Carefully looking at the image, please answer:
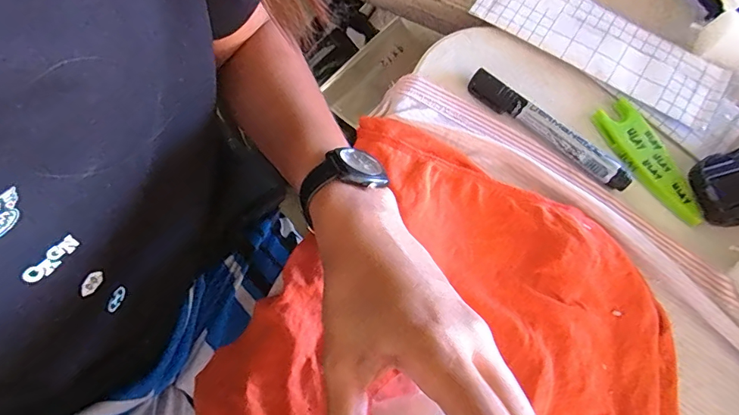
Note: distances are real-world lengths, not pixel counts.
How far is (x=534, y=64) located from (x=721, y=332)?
0.762 ft

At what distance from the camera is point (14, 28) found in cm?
15.7

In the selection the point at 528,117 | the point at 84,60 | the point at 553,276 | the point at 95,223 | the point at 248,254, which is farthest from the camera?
the point at 248,254

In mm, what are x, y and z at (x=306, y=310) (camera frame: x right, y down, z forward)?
(-40, 65, 281)

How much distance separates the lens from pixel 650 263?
307 mm

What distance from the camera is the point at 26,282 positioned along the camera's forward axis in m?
0.207

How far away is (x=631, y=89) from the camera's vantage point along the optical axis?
0.346 m

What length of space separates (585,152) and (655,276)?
9.8 cm

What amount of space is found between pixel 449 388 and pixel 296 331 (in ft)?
0.431

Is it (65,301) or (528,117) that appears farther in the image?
(528,117)

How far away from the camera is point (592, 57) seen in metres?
0.351

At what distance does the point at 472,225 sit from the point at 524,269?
0.045 meters

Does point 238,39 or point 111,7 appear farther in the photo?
point 238,39

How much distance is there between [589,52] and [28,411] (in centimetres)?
51.9

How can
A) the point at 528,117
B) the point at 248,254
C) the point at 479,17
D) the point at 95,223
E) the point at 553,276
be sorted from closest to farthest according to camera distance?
the point at 95,223 < the point at 553,276 < the point at 528,117 < the point at 479,17 < the point at 248,254

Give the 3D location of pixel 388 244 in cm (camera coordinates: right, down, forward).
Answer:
(0.9, 1.8, 21.5)

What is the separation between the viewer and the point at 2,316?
0.675 ft

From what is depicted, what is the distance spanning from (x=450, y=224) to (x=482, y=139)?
6.9cm

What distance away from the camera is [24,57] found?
0.162 m

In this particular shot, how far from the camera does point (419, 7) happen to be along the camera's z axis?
39.4 cm

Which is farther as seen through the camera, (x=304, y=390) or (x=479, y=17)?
(x=479, y=17)

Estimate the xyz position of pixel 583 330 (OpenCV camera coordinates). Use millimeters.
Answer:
(139, 80, 287)

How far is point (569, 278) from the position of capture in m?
0.291
